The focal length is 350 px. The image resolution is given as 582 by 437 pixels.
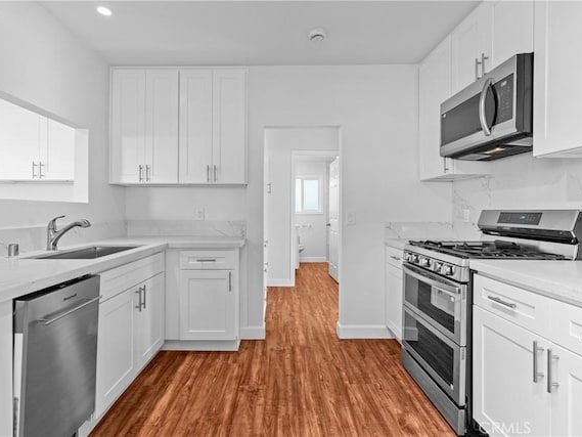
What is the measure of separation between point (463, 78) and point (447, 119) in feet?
1.00

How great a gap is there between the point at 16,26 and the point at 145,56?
1.07m

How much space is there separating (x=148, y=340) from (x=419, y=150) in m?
2.86

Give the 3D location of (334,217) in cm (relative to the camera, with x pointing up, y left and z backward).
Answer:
(2, -88, -710)

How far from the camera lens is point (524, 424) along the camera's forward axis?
58.6 inches

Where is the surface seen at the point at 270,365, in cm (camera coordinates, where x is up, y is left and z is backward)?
(-114, 16, -273)

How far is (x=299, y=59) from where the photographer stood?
10.6ft

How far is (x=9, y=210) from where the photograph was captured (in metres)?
2.12

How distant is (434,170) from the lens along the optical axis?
3036mm

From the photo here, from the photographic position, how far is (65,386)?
1.51 metres

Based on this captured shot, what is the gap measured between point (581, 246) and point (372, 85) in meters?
2.19

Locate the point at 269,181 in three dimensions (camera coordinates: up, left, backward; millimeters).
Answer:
(610, 359, -5793)

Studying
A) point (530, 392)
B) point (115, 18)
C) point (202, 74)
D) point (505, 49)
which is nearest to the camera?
point (530, 392)

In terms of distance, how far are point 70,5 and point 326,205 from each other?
6707 mm

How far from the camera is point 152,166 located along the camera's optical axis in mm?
3290

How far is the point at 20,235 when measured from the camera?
7.10ft

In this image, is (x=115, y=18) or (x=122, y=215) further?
(x=122, y=215)

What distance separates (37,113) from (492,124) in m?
2.97

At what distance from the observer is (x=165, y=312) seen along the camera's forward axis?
294 cm

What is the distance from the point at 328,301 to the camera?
15.7ft

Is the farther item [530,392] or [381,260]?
[381,260]

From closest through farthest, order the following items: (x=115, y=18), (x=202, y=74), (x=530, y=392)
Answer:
(x=530, y=392) < (x=115, y=18) < (x=202, y=74)

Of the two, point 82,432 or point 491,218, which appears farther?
point 491,218
